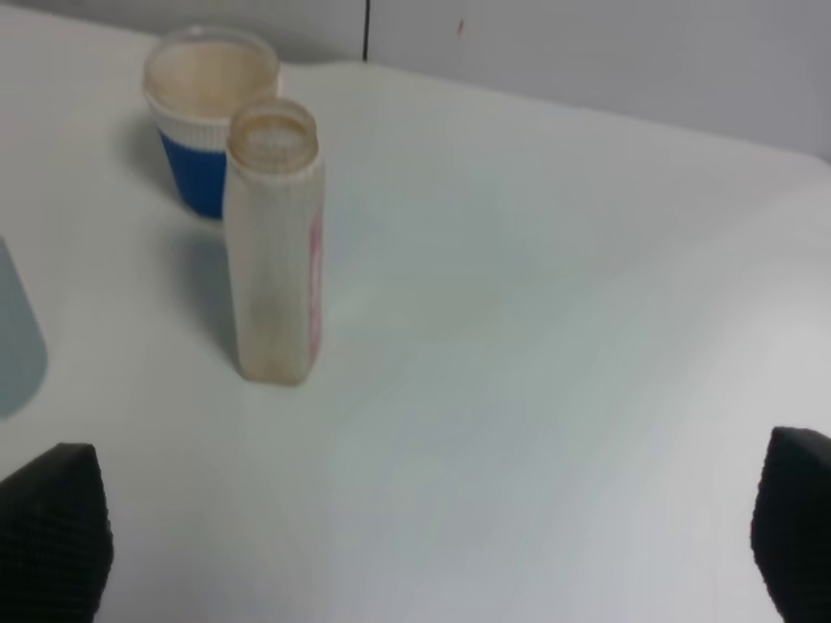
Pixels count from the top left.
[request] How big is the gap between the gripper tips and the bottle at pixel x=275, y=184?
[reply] ~23 centimetres
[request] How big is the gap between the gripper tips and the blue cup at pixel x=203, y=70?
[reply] ~42 centimetres
